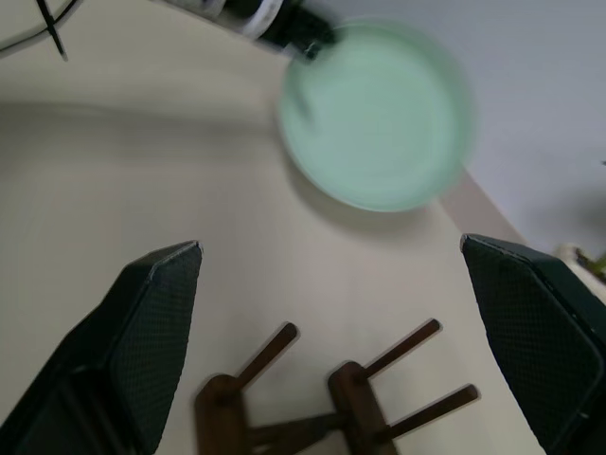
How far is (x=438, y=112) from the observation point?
40.7 cm

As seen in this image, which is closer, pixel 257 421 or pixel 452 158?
pixel 257 421

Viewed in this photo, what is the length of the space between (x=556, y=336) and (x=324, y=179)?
34.0cm

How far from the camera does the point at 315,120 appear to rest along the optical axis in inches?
15.93

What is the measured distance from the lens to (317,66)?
0.394 metres

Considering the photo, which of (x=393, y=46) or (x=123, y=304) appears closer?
(x=123, y=304)

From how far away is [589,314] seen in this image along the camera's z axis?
0.061m

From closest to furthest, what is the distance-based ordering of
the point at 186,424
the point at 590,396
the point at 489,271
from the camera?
the point at 590,396
the point at 489,271
the point at 186,424

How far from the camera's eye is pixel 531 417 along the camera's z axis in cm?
7.3

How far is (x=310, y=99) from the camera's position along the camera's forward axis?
40.1 centimetres

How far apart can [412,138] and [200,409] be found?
33.4 cm

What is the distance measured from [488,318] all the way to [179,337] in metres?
0.072

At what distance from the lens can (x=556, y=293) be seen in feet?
0.216

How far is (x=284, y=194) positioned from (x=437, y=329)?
205 mm

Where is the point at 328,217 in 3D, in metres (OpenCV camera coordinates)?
(0.030, -0.010, 0.383)

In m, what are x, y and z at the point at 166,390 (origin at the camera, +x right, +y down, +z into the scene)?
(-0.027, 0.033, 0.075)

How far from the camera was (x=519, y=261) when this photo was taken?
0.075 metres

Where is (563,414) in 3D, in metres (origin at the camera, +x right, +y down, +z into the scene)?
(0.045, 0.032, 0.063)

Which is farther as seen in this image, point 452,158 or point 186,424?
point 452,158

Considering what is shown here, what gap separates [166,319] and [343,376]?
8.17 inches

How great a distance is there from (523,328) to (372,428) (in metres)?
0.197

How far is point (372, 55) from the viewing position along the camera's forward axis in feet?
1.297

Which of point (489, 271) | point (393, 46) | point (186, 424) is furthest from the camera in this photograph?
point (393, 46)
